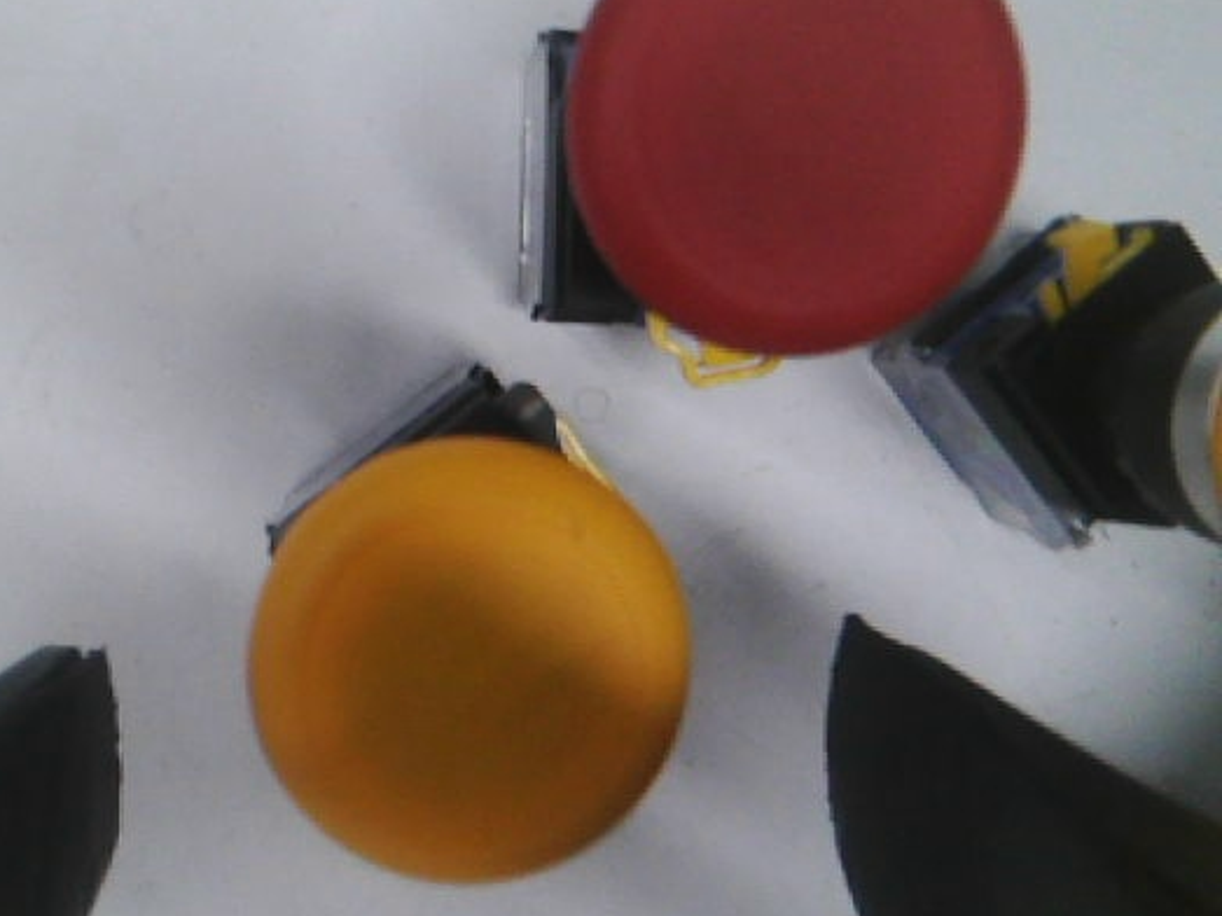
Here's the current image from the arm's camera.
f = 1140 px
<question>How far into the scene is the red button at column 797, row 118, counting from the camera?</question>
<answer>Around 9.4 cm.</answer>
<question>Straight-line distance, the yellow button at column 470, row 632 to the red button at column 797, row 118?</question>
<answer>They're about 5.0 cm apart.</answer>
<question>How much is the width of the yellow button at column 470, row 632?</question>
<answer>Probably around 3.8 cm.</answer>
